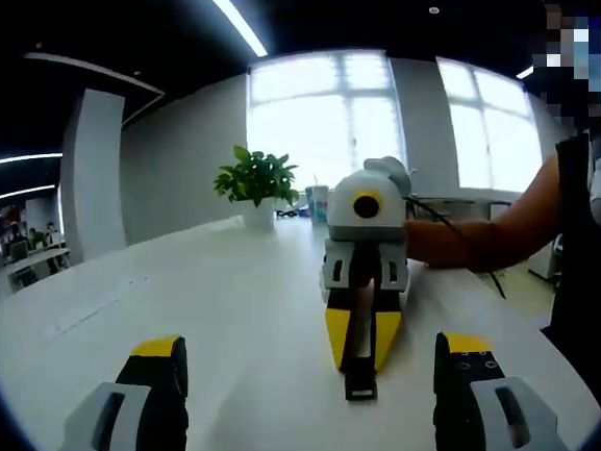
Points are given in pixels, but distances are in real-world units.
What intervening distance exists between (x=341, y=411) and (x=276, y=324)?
126 mm

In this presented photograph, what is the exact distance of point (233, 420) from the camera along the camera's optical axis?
3.71 inches

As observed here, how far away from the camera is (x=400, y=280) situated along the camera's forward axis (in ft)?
0.574

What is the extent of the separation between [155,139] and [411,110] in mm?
3192

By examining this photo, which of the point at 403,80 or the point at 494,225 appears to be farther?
the point at 403,80

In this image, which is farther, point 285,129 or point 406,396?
point 285,129

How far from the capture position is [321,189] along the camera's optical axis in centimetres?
77.2

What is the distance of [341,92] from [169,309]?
8.280 feet

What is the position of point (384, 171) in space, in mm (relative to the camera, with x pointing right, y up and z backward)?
(88, 58, -216)

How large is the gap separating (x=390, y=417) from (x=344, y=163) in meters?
2.305

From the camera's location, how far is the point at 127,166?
2497mm

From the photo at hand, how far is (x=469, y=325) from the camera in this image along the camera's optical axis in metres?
0.153

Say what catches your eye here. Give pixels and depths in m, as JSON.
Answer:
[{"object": "bare forearm", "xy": [483, 235], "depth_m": 0.270}, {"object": "potted green plant", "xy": [257, 183], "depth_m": 0.834}]

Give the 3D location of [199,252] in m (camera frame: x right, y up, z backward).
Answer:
(-0.283, -0.073, -0.568)

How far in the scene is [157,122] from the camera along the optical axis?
7.745ft

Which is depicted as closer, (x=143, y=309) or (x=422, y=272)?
(x=143, y=309)

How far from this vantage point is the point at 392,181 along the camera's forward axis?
7.62 inches

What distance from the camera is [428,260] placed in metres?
0.305
